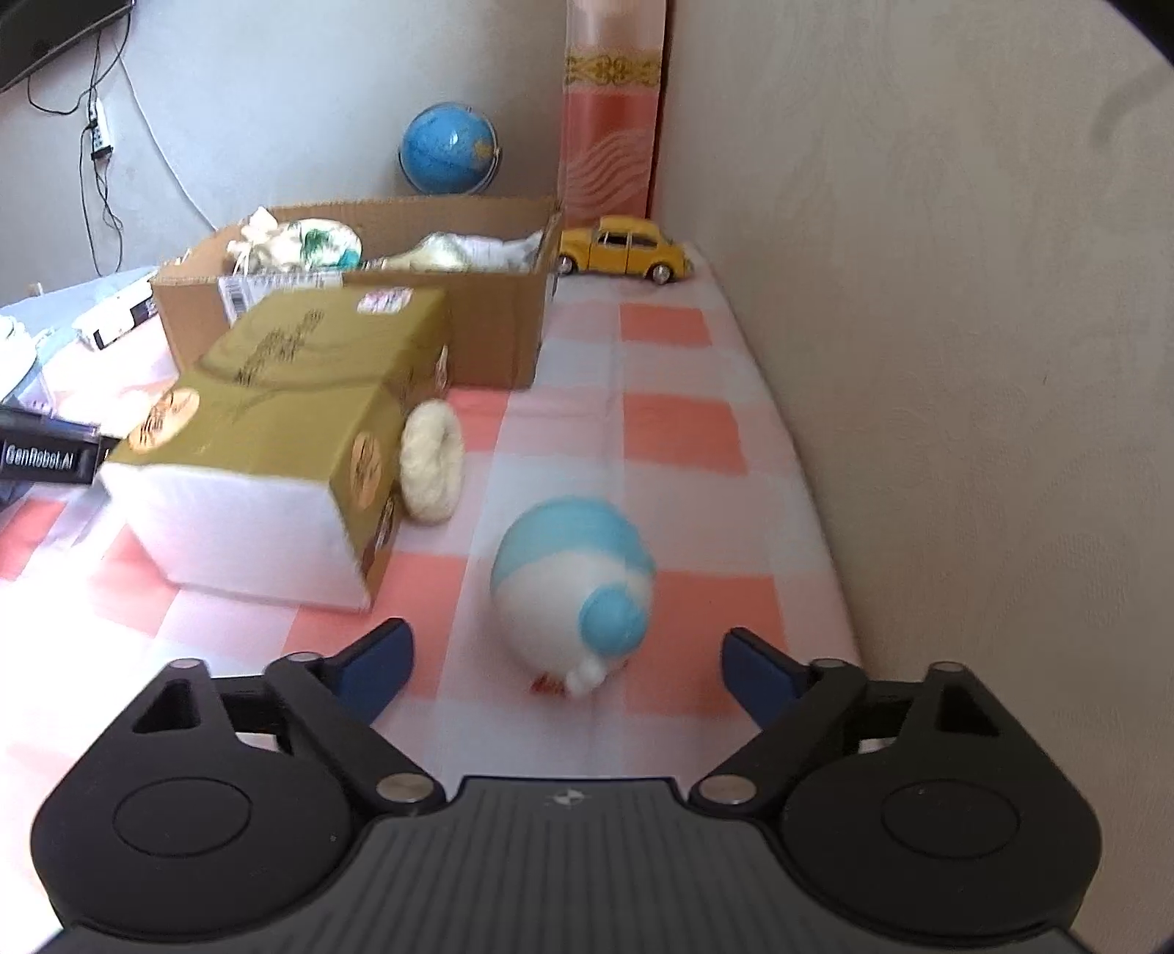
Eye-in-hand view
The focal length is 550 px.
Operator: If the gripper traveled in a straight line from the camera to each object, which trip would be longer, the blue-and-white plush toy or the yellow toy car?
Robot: the yellow toy car
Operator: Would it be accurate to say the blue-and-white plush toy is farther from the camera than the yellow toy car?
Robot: no
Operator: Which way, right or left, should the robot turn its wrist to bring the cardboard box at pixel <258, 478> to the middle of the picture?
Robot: left
